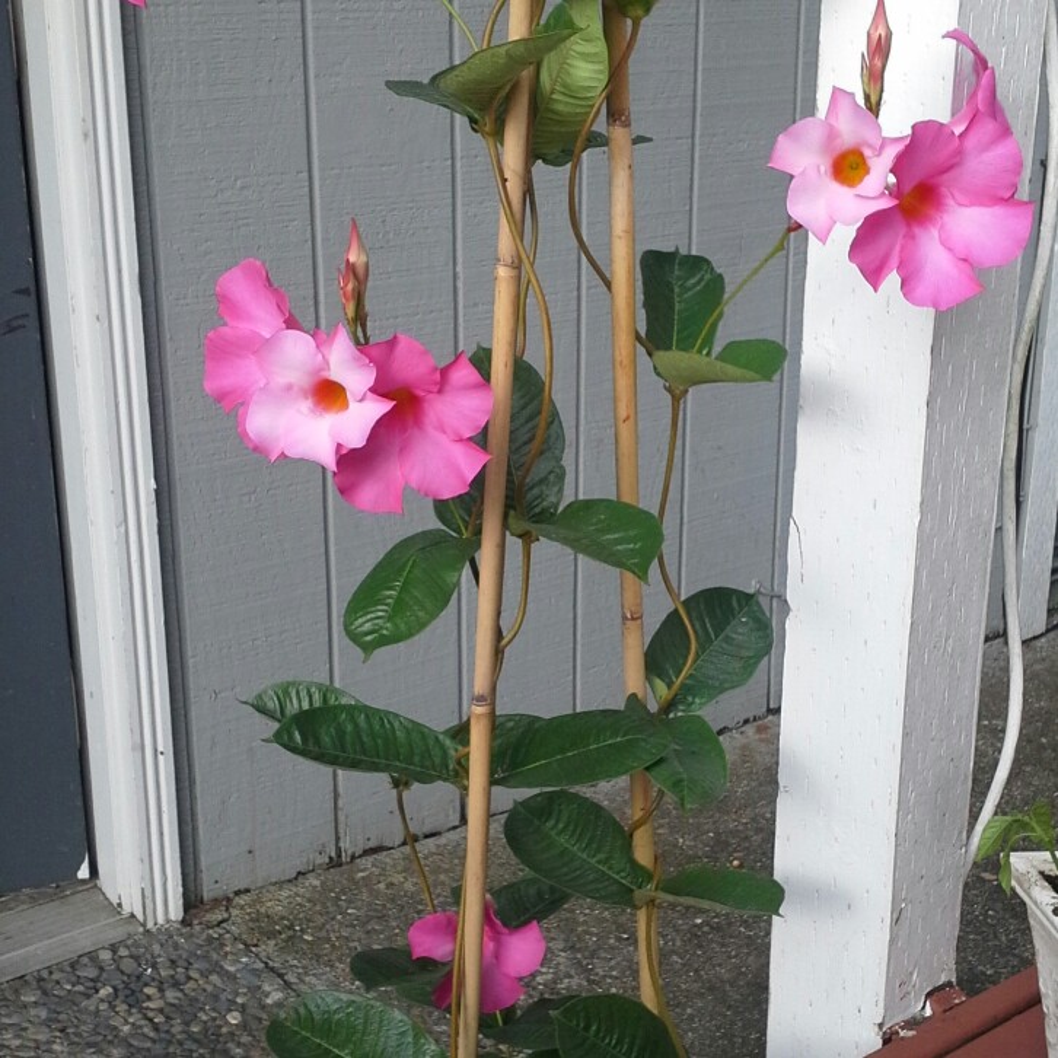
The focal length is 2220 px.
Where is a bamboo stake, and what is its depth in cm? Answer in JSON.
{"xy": [631, 449], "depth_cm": 127.3}
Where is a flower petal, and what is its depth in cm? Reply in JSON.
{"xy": [375, 471], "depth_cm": 111.7}
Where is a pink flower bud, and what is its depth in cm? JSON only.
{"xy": [354, 280], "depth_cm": 113.4}
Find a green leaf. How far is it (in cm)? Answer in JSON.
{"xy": [370, 742], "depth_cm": 124.3}
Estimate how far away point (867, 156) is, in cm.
114.4
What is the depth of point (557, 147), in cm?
120.2
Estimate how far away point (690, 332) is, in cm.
127.8
